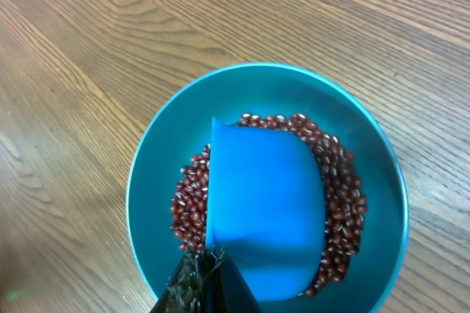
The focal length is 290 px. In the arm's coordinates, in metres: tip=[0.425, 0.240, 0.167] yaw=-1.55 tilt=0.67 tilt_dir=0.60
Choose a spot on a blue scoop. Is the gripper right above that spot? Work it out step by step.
Blue scoop: pixel (265, 203)
Going straight down, the gripper lands at: (294, 222)
Gap right in the image ≈ 0.013 m (as if seen from straight overhead; perspective puts the point's pixel left of the landing spot)
Gap up in the image ≈ 0.021 m
Image right, in the arm's axes = (cos(yaw), sin(yaw)) = (cos(-1.55), sin(-1.55)) = (0.021, -1.000)
Image up, in the arm's axes = (-sin(yaw), cos(yaw)) = (1.000, 0.021)
Move = gap right × image right + gap up × image up = 0.013 × (0.021, -1.000) + 0.021 × (1.000, 0.021) = (0.021, -0.013) m
New position = tip + move = (0.425, 0.240) + (0.021, -0.013) = (0.446, 0.227) m
Distance to move = √(0.021² + (-0.013)²) = 0.025 m
Lined up (within 0.02 m)? 0.025 ≥ 0.02, so no
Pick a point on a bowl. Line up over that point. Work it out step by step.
Bowl: pixel (264, 89)
Going straight down, the gripper lands at: (294, 222)
Gap right in the image ≈ -0.005 m
Gap up in the image ≈ 0.093 m
Image right, in the arm's axes = (cos(yaw), sin(yaw)) = (cos(-1.55), sin(-1.55)) = (0.021, -1.000)
Image up, in the arm's axes = (-sin(yaw), cos(yaw)) = (1.000, 0.021)
Move = gap right × image right + gap up × image up = -0.005 × (0.021, -1.000) + 0.093 × (1.000, 0.021) = (0.093, 0.007) m
New position = tip + move = (0.425, 0.240) + (0.093, 0.007) = (0.518, 0.247) m
Distance to move = √(0.093² + 0.007²) = 0.093 m
Lined up before the move (within 0.02 m)? 0.093 ≥ 0.02, so no
